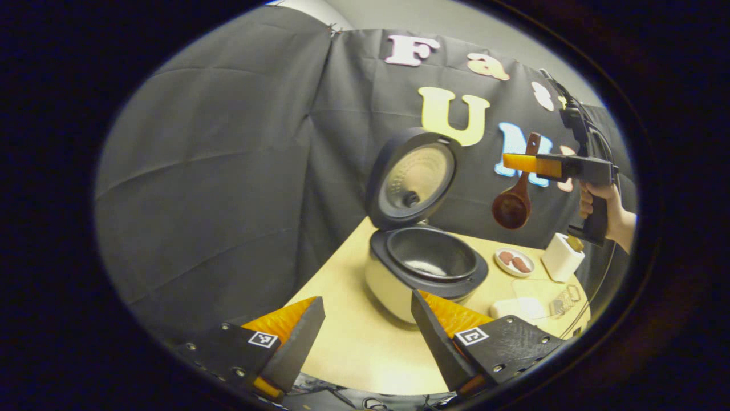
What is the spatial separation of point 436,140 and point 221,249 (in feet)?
2.613

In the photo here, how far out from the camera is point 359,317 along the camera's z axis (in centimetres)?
34.2

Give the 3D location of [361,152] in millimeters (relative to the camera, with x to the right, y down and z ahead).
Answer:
(-18, -318, 829)

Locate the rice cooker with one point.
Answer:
(425, 268)

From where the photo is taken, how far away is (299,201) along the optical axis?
874 mm

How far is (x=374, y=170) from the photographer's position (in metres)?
0.340

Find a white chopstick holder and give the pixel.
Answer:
[562, 257]

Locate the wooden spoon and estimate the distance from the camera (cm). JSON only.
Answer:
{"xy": [512, 200], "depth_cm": 27.0}

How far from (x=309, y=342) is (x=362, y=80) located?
103.8 cm

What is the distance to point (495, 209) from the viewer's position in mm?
313

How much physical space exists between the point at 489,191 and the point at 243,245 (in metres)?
1.163

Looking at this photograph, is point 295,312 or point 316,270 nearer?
point 295,312

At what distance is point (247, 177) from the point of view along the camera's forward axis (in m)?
0.592

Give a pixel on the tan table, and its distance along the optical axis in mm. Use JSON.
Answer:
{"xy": [348, 337], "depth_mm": 285}

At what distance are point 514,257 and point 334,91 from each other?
4.087 ft

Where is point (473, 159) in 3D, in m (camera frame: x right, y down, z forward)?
(0.507, -0.275, 0.722)

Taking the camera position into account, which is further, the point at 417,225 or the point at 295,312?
the point at 417,225

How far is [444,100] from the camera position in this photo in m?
0.654

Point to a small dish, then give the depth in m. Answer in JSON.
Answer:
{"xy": [514, 263], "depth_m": 0.538}

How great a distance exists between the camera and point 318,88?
739 millimetres

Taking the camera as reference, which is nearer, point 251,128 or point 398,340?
point 398,340

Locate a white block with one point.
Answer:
(516, 309)

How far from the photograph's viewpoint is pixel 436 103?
2.190 feet
